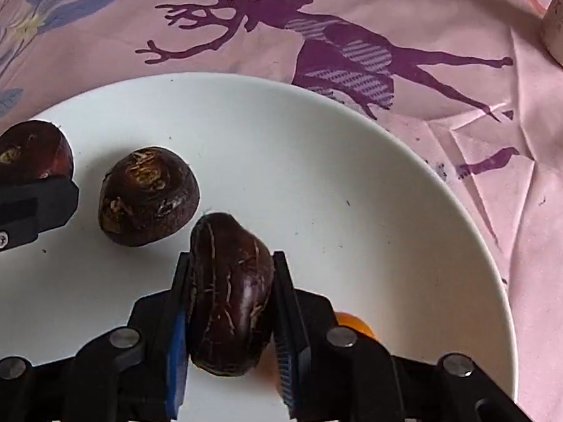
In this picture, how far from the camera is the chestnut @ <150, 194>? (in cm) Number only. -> 14.9
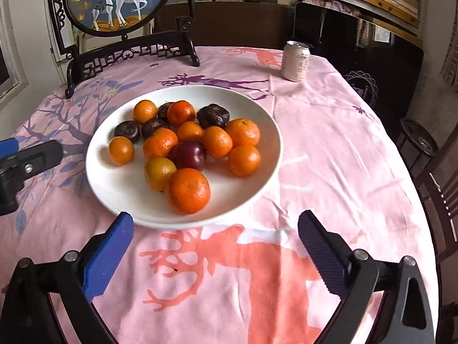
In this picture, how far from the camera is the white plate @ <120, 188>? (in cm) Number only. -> 21.8
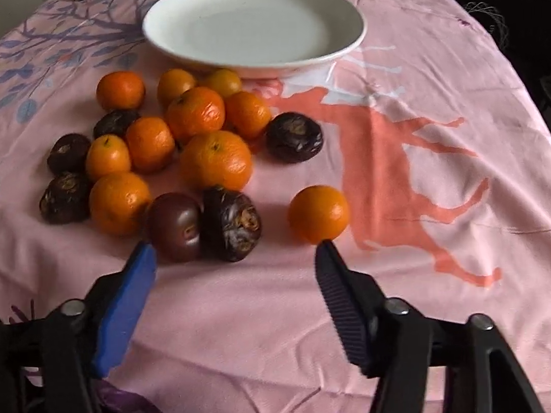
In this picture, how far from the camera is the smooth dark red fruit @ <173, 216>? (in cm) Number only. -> 16.4
